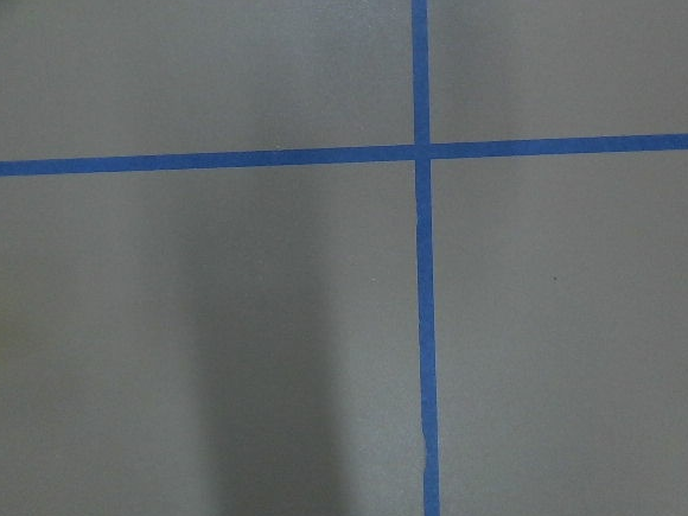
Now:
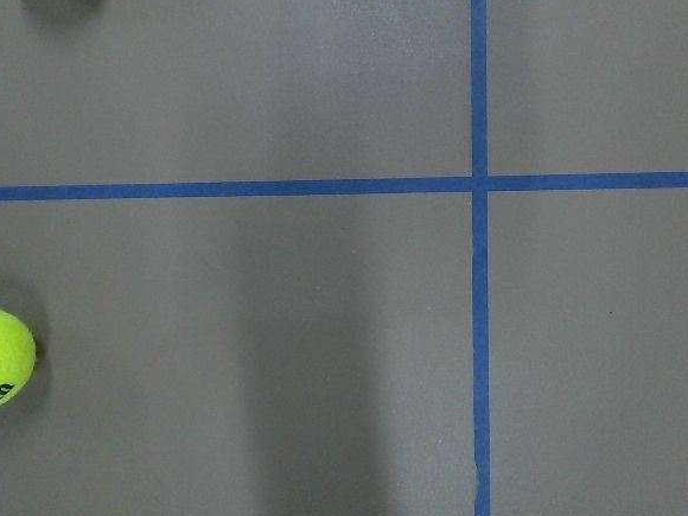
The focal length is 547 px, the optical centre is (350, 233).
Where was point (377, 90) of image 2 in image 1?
[317, 57]
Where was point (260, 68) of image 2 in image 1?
[195, 35]
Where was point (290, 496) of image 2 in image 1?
[237, 476]
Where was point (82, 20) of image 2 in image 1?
out of view
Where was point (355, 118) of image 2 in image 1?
[294, 86]
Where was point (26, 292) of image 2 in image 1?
out of view
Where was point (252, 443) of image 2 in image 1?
[196, 423]
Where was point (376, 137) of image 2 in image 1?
[317, 105]
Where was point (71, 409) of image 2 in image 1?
[5, 396]
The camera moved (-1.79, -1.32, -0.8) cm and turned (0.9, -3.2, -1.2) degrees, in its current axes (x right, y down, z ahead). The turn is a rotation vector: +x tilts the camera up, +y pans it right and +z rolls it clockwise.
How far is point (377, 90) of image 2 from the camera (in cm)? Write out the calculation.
Match in image 1: (317, 57)
Lens distortion: small
Corrected for the turn = (317, 57) rotated by (-0.9, 3.2, 1.2) degrees = (351, 66)
Parallax in x = 351 - 377 = -26 px
Pixels from centre = 351 - 350 = 1 px
Depth = (focal length · move right - pixels from centre · move ahead) / parallax = (547 · (-1.79) - 1 · (-0.8)) / (-26) = (-979.13 - (-0.8)) / (-26) = -978.33 / (-26) = 37.6 cm
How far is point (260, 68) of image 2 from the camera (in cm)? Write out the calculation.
Match in image 1: (195, 35)
Lens distortion: small
Corrected for the turn = (195, 35) rotated by (-0.9, 3.2, 1.2) degrees = (232, 45)
Parallax in x = 232 - 260 = -28 px
Pixels from centre = 232 - 350 = -118 px
Depth = (focal length · move right - pixels from centre · move ahead) / parallax = (547 · (-1.79) - (-118) · (-0.8)) / (-28) = (-979.13 - 94.4) / (-28) = -1073.53 / (-28) = 38.3 cm
